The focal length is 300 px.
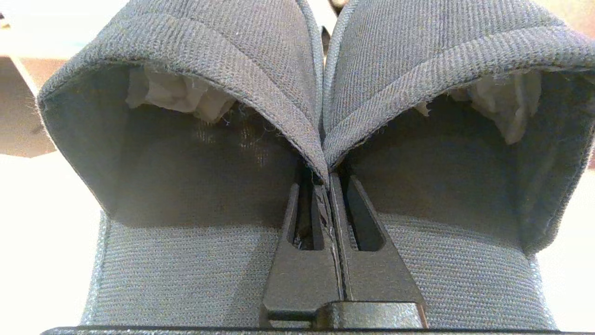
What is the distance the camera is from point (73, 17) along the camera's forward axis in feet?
2.158

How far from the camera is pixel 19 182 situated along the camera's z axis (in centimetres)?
94.3

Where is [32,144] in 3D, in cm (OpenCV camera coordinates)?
(-87.7, -8.5, 98.1)

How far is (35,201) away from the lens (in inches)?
35.89

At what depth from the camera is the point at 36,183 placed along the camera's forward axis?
943mm

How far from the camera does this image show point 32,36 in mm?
681

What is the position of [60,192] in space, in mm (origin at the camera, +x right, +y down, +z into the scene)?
(-742, 71, 930)

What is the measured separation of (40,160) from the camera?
3.070 ft

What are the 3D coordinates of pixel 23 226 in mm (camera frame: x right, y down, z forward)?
(-784, 163, 849)

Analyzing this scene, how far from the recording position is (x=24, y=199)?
90.8cm

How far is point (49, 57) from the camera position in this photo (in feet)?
2.282

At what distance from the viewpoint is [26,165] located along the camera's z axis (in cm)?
93.9
